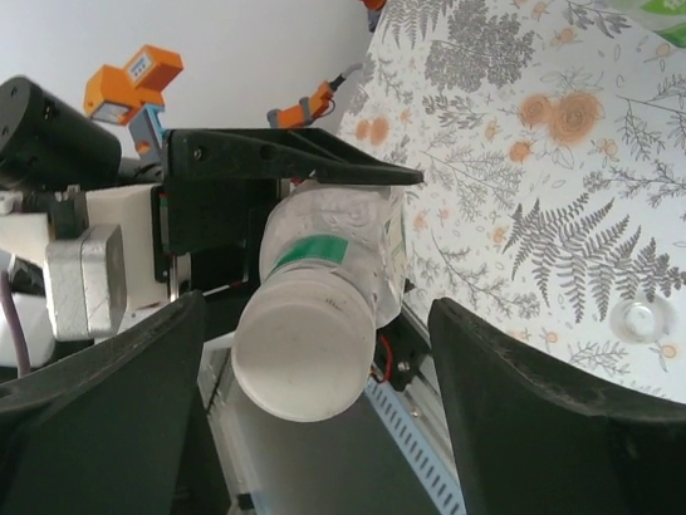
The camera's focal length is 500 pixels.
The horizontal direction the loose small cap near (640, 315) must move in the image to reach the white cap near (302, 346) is left.
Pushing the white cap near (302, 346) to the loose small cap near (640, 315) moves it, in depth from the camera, farther
